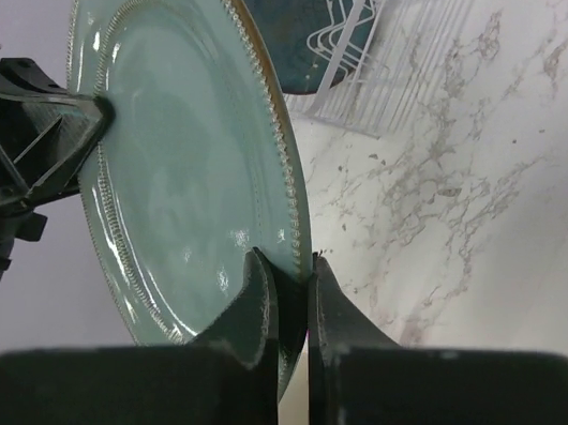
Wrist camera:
how far away is point 29,232 from point 223,213
(in cm) Reply in plain English.
=> Around 25.7 cm.
How far away does point 29,232 sit from the point where this was shot (cm)? Reply in plain English.
=> 35.5 cm, roughly.
What's the depth to point 310,177 (cm)? Reply in plain English.
=> Looks like 60.0 cm.
Depth check: which is nearer the camera, point 304,130 or point 244,73? Reply in plain English.
=> Should be point 244,73.
What's farther from the viewpoint: point 526,131 or point 223,213? Reply in plain English.
=> Point 526,131 is the farther one.
Along the viewing direction, how far away is point 444,293 (cm)? Reply in plain English.
=> About 36.1 cm from the camera.
For the log: distance between point 304,130 and point 526,131 (cm)? Reply in plain English.
=> About 36.2 cm.
